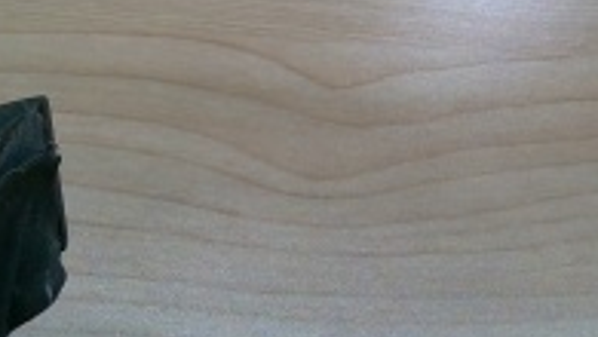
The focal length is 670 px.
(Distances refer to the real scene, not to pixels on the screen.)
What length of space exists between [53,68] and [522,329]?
0.357ft

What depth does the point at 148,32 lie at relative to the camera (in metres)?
0.153

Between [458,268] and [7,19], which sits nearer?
[458,268]

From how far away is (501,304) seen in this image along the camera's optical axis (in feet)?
0.391

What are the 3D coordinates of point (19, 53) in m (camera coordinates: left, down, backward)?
(0.061, -0.026, -0.147)

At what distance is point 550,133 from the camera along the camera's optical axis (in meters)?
0.143

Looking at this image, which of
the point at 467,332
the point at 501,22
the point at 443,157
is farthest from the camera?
the point at 501,22

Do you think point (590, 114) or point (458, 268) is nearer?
point (458, 268)

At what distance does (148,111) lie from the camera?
140mm

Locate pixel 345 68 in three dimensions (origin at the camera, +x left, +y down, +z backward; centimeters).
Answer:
(-1.1, -2.3, -15.0)

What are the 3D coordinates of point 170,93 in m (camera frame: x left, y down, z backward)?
(0.027, -0.016, -0.143)

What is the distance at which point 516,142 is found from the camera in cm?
14.1

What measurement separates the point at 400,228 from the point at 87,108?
69 millimetres

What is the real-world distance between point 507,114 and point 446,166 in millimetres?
22

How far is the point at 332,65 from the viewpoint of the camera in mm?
151

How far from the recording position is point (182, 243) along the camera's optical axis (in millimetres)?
123

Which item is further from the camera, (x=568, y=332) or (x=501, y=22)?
(x=501, y=22)

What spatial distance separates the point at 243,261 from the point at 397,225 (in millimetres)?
30

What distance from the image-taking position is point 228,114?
14.1 cm

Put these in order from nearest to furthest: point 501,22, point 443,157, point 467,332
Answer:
point 467,332, point 443,157, point 501,22

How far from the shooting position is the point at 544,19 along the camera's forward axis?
0.540 feet

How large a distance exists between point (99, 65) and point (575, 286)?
10.7cm
